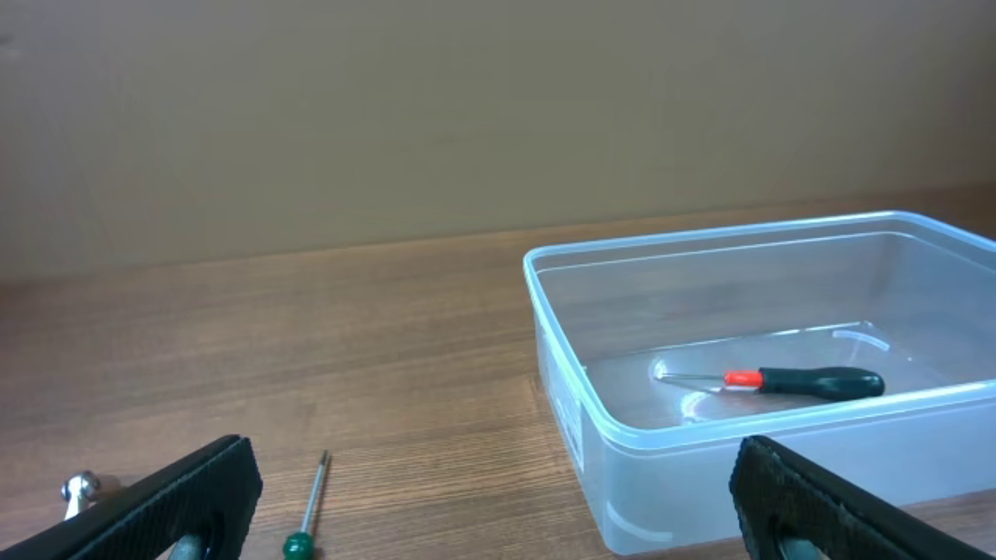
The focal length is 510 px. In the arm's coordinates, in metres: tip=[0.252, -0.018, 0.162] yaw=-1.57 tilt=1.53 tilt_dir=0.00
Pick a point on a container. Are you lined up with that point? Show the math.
Container: at (859, 290)
Going straight down, the gripper lands: below the picture
Offset right in the picture ≈ 0.280 m
Offset up in the picture ≈ 0.276 m
Picture right, in the arm's axes = (cos(yaw), sin(yaw)) = (cos(-1.57), sin(-1.57)) = (0.001, -1.000)
Picture up, in the arm's axes = (-sin(yaw), cos(yaw)) = (1.000, 0.001)
Move = offset right * picture right + offset up * picture up = 0.280 * (0.001, -1.000) + 0.276 * (1.000, 0.001) = (0.276, -0.280) m
Target = tip + move = (0.252, -0.018) + (0.276, -0.280) = (0.528, -0.298) m
Length of the move = sqrt(0.276^2 + (-0.280)^2) = 0.393 m
Lined up (within 0.02 m)? 0.393 >= 0.02, so no
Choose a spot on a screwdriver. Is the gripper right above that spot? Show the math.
Screwdriver: at (834, 383)
Going straight down, the gripper lands: below the picture
Offset right in the picture ≈ 0.222 m
Offset up in the picture ≈ 0.198 m
Picture right, in the arm's axes = (cos(yaw), sin(yaw)) = (cos(-1.57), sin(-1.57)) = (0.001, -1.000)
Picture up, in the arm's axes = (-sin(yaw), cos(yaw)) = (1.000, 0.001)
Move = offset right * picture right + offset up * picture up = 0.222 * (0.001, -1.000) + 0.198 * (1.000, 0.001) = (0.198, -0.222) m
Target = tip + move = (0.252, -0.018) + (0.198, -0.222) = (0.450, -0.240) m
Length of the move = sqrt(0.198^2 + (-0.222)^2) = 0.297 m
Lined up (within 0.02 m)? 0.297 >= 0.02, so no
